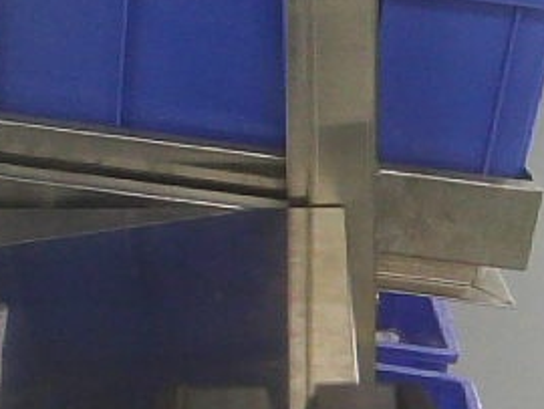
| the spot at pixel x=486, y=101 distance from viewpoint | 29.6 inches |
| the spot at pixel x=184, y=208 depth value | 27.6 inches |
| the spot at pixel x=311, y=25 depth estimate | 26.5 inches |
